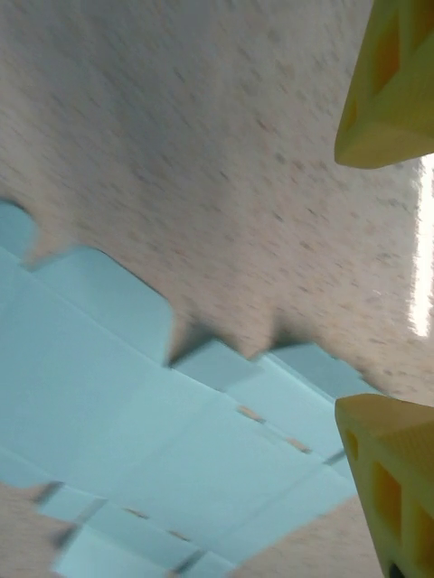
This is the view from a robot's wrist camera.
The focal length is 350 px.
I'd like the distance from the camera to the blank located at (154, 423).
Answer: 24.9 cm
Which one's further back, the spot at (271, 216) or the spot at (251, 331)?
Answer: the spot at (251, 331)
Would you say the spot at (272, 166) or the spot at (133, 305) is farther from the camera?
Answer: the spot at (133, 305)
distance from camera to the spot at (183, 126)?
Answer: 16.8 cm
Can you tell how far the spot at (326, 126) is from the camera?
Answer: 16.5 cm
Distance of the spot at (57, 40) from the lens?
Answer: 15.5 cm
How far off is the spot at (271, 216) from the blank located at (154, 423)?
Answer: 16.5 cm
